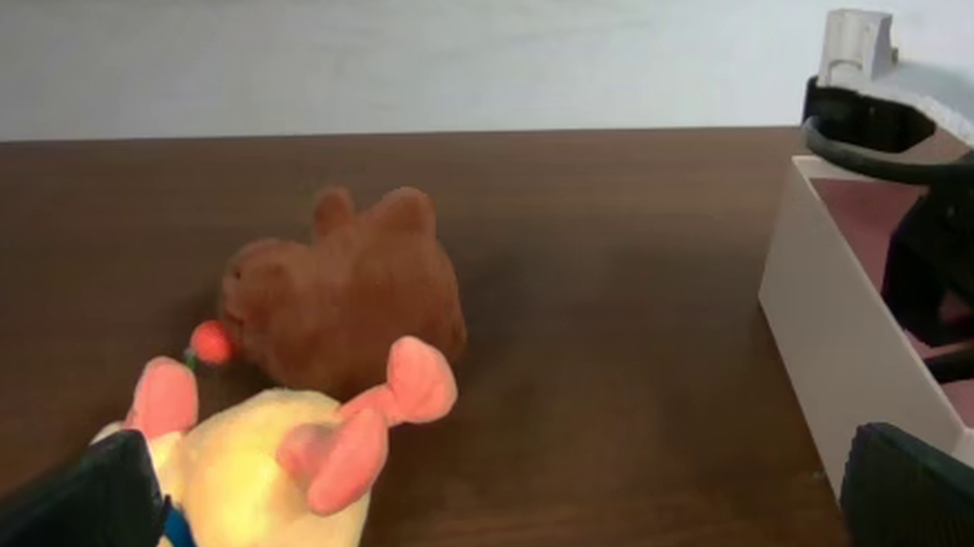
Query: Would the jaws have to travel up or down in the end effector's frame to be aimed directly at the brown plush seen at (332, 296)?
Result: Shift down.
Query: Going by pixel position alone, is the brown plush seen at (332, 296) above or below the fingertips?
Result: The brown plush seen at (332, 296) appears above the fingertips in the 2D image.
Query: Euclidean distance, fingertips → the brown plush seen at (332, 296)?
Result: 0.241 m, roughly.
